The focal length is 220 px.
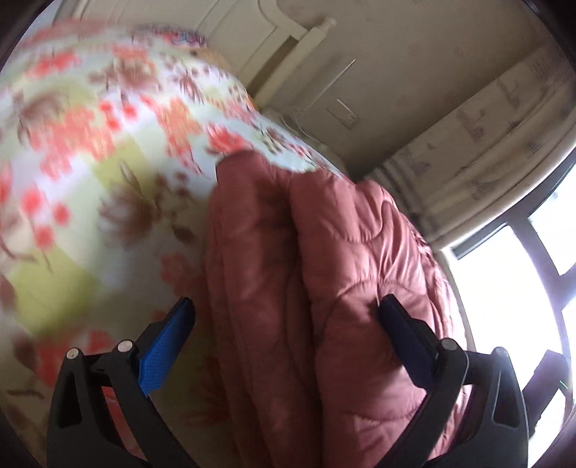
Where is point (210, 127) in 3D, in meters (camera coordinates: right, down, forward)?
(-0.104, -0.147, 0.262)

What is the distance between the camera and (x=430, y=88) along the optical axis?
0.811 meters

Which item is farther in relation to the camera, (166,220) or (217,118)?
(217,118)

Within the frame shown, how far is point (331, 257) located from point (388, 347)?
0.184ft

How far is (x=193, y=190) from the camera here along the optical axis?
193 millimetres

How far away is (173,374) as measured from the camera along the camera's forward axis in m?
0.102

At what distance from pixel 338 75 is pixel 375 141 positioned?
1.477 feet

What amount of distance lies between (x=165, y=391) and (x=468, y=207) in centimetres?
91.3

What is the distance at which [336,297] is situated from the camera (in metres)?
0.102

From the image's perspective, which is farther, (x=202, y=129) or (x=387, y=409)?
(x=202, y=129)

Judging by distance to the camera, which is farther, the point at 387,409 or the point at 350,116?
the point at 350,116

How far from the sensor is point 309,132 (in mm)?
1088

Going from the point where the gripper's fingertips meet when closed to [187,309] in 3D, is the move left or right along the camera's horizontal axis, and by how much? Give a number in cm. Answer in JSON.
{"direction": "left", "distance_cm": 4.9}

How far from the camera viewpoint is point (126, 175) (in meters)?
0.138

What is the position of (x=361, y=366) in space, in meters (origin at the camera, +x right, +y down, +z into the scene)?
(0.035, 0.060, 0.087)

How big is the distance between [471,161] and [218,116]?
1022 mm

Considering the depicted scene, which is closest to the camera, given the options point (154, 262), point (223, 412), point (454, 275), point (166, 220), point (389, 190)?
point (223, 412)

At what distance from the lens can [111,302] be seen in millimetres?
100

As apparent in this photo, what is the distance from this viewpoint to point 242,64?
78.6 centimetres

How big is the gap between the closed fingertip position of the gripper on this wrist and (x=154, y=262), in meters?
0.093

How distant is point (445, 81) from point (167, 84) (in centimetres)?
133.6

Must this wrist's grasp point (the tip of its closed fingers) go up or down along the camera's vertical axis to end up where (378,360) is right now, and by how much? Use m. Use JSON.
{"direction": "down", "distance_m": 0.024}

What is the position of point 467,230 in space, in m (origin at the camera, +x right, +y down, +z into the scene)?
(0.645, -0.023, 0.600)

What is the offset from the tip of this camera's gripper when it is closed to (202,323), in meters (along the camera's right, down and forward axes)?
(-0.057, 0.024, 0.004)

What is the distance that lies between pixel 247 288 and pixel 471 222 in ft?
2.728

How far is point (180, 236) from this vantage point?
160mm

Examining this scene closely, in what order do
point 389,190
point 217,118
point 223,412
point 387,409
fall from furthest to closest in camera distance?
point 389,190
point 217,118
point 223,412
point 387,409
